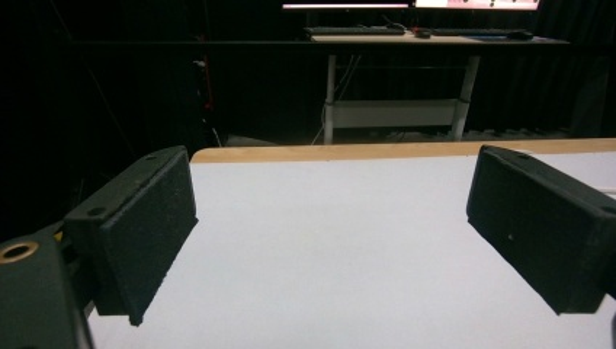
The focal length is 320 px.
Seen from the camera, the spot at (243,285) lies at a depth of 0.24 m.
The range from the camera to the spot at (458,255) is 0.27 m.
The nearer to the camera, of the spot at (192,92) and the spot at (557,99), is the spot at (192,92).
Of the pair the spot at (414,313) and the spot at (289,122), the one farther out is the spot at (289,122).
The z-distance from the camera to the spot at (233,183) is 0.37 m.
The distance of the spot at (458,255) from the spot at (233,183) is about 0.25 m.
